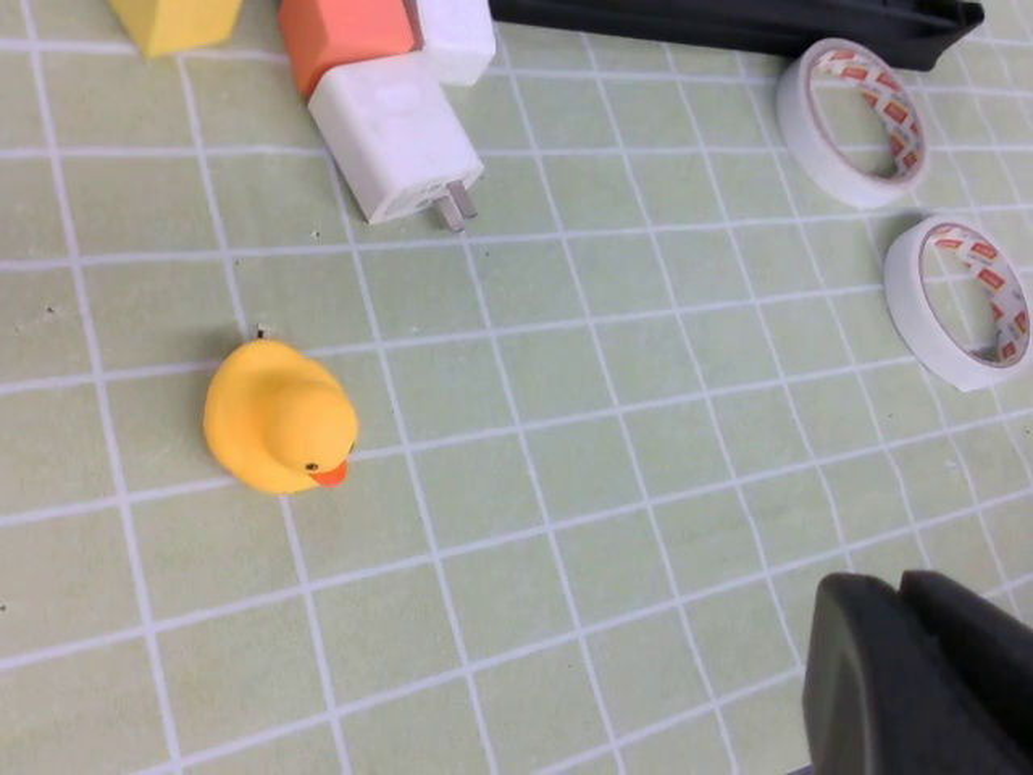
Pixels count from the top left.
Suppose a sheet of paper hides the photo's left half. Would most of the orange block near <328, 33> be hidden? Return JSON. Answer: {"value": "yes"}
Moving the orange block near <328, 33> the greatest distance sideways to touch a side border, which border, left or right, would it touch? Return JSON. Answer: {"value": "right"}
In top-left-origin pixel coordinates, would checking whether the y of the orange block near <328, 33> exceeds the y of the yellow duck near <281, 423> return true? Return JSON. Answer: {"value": "no"}
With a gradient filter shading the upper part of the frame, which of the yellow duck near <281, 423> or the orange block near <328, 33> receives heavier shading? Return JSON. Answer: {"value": "the orange block"}
